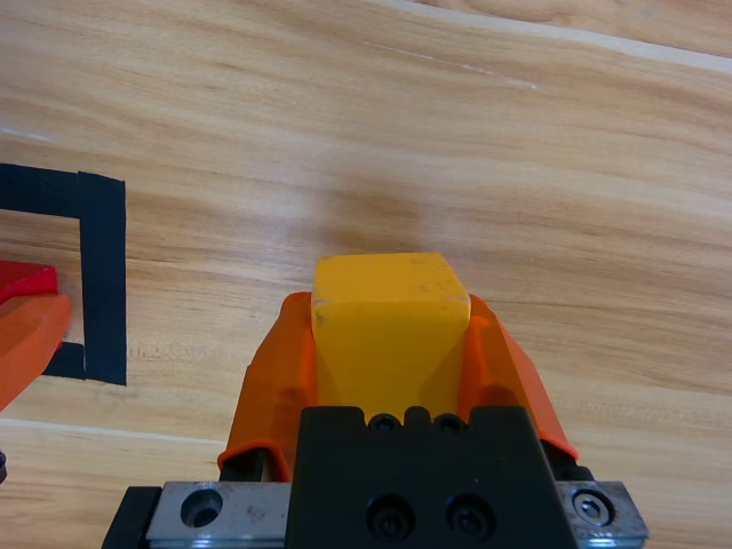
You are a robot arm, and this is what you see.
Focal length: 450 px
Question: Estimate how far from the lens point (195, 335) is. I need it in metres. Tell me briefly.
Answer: 0.218 m or so.

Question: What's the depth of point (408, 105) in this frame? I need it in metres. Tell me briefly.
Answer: Point (408, 105) sits about 0.188 m away.

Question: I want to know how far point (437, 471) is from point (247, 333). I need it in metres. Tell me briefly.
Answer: Close to 0.164 m.

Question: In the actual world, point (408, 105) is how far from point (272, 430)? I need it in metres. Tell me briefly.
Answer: My estimate is 0.148 m.

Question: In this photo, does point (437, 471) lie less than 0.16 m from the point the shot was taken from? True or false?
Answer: true

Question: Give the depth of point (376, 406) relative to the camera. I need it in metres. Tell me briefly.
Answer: Looks like 0.129 m.

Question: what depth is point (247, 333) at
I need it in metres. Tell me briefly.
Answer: Roughly 0.219 m.

